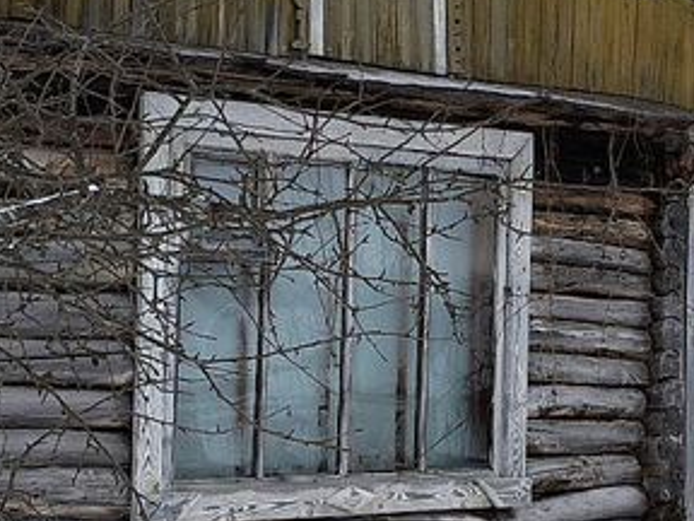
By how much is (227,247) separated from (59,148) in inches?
43.7

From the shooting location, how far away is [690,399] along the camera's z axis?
1138 cm

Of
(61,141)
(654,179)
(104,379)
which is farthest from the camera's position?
(654,179)

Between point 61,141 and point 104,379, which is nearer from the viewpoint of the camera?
point 61,141

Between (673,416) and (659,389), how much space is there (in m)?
0.15

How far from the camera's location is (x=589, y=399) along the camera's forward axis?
10.9 m

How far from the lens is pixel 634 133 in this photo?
432 inches

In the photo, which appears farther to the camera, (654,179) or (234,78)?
(654,179)

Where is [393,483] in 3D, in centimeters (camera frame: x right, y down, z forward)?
(22, 101, 998)

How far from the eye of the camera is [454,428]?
1044 cm

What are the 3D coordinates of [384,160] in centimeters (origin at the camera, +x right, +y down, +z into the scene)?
(17, -46, 999)

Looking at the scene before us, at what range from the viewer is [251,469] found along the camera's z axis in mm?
9687

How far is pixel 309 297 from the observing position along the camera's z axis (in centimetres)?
1004

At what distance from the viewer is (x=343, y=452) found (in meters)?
9.86

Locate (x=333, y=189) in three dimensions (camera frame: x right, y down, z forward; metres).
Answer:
(-0.06, -0.33, 10.04)

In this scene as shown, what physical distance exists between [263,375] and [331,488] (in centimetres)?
99

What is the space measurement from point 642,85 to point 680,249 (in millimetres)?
997

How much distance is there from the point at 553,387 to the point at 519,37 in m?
1.81

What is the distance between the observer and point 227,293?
970 centimetres

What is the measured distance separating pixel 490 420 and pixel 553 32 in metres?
2.14

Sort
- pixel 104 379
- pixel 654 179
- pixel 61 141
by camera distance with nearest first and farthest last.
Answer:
pixel 61 141, pixel 104 379, pixel 654 179

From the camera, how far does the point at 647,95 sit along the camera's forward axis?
11.8 metres

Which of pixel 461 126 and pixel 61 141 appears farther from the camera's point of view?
pixel 461 126
